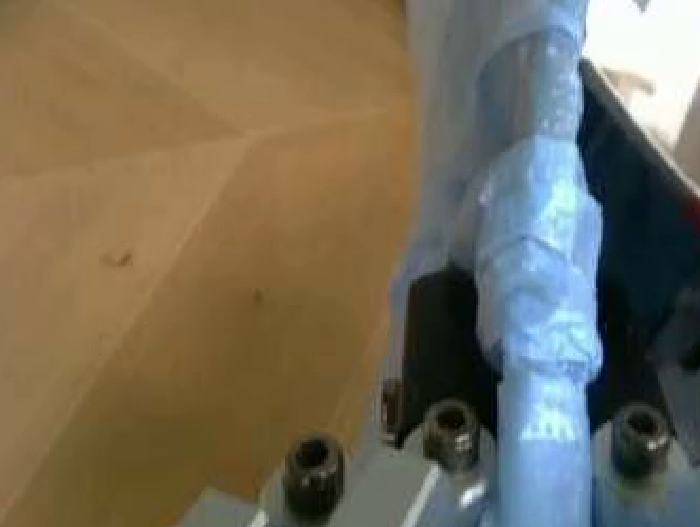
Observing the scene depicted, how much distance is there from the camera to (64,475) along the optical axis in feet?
1.408

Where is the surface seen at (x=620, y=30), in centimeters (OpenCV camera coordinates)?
(4.2, -2.7, 10.0)

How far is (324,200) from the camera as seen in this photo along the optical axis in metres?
0.515

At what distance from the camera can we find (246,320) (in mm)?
474

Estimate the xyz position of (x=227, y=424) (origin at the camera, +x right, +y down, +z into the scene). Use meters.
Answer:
(-0.074, 0.076, 0.445)

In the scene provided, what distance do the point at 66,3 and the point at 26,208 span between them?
0.477 feet

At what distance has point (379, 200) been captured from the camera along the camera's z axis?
518 millimetres

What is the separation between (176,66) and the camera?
55.4 cm

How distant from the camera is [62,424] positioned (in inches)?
17.36

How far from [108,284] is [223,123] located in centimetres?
12.4

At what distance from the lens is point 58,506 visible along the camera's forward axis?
0.422m

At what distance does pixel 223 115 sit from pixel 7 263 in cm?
16.3

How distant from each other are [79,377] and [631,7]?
41.7cm

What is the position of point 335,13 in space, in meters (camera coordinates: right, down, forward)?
(-0.010, -0.159, 0.588)

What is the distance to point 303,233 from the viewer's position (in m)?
0.503

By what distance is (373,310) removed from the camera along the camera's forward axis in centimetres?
48.2

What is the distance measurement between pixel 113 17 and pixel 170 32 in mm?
45
